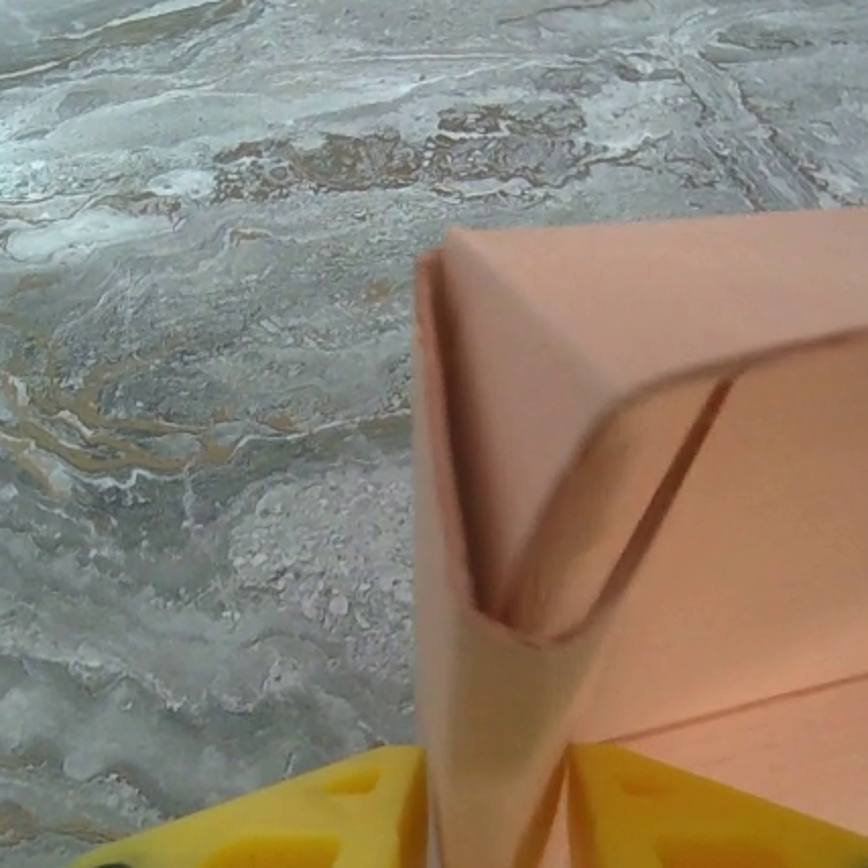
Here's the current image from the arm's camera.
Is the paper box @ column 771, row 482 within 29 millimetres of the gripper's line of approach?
No.
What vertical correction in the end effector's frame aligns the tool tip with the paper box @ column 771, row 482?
Up by 30 millimetres.
